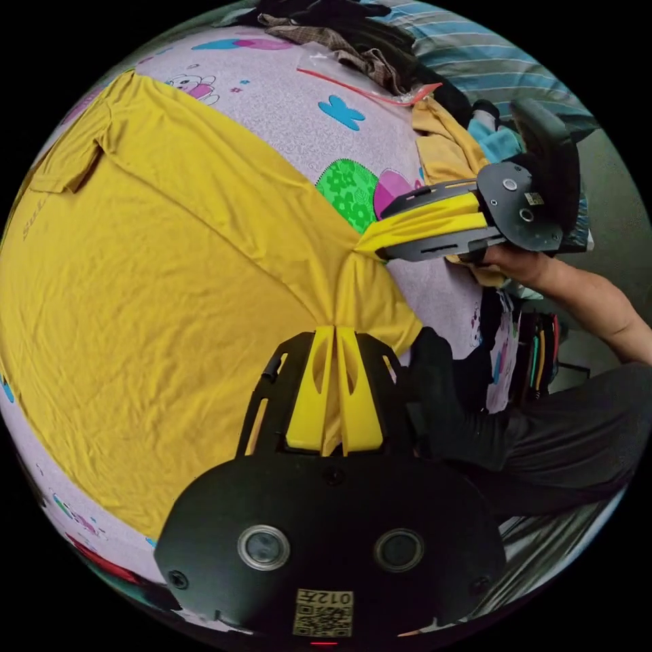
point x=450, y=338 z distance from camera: 382 millimeters.
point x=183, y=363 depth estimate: 149 millimeters.
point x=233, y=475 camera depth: 44 millimeters.
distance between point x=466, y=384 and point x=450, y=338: 186 millimeters.
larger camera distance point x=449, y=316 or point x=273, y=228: Point x=449, y=316.
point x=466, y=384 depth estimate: 446 millimeters.
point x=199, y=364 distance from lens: 157 millimeters.
